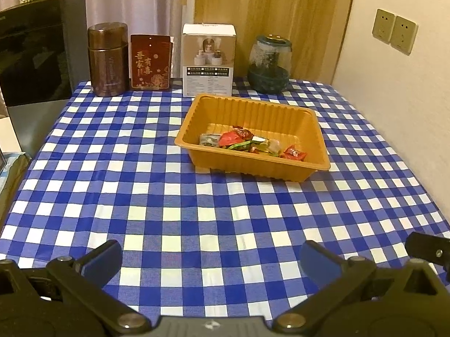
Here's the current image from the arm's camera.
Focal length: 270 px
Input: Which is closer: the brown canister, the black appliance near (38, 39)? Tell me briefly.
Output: The brown canister is closer.
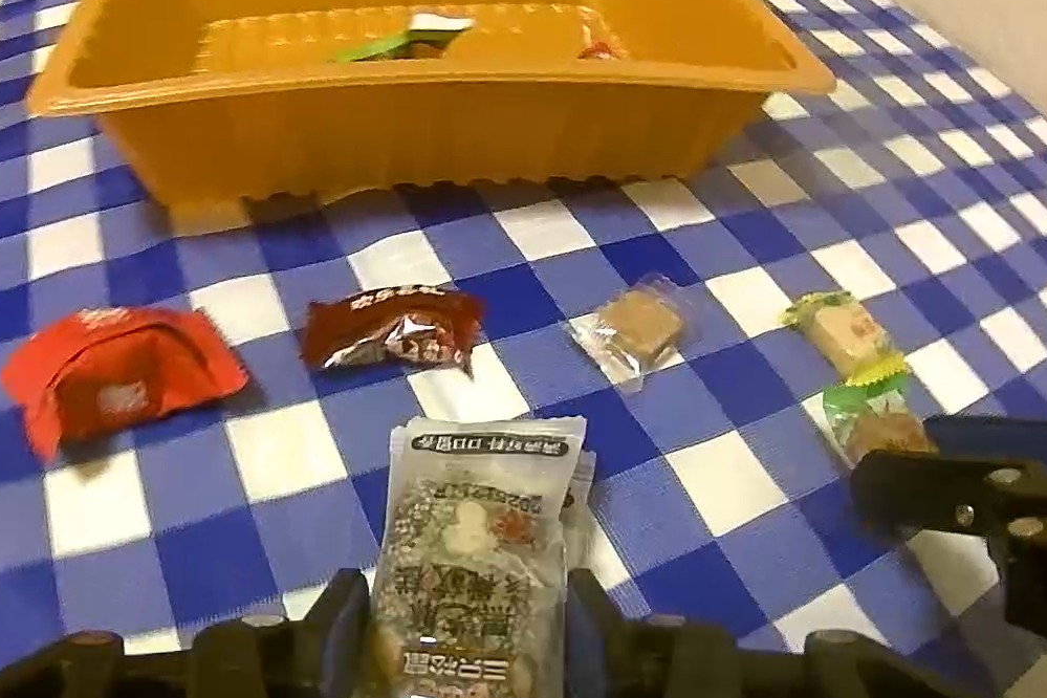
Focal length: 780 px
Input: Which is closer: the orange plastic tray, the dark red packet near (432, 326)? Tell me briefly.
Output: The dark red packet is closer.
